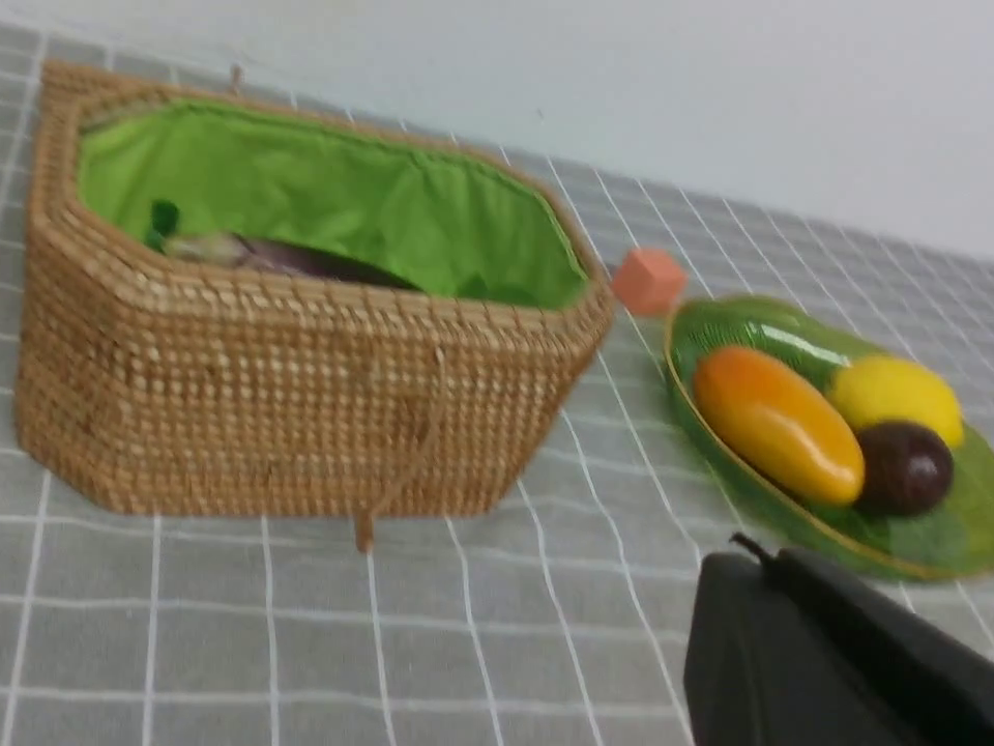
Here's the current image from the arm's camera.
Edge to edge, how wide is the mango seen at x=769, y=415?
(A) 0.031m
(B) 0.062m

(B) 0.062m

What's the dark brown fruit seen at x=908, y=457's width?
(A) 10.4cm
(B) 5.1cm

(B) 5.1cm

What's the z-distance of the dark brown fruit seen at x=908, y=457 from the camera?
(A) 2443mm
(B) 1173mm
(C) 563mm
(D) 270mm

(C) 563mm

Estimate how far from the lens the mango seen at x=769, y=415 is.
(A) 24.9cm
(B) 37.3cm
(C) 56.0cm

(C) 56.0cm

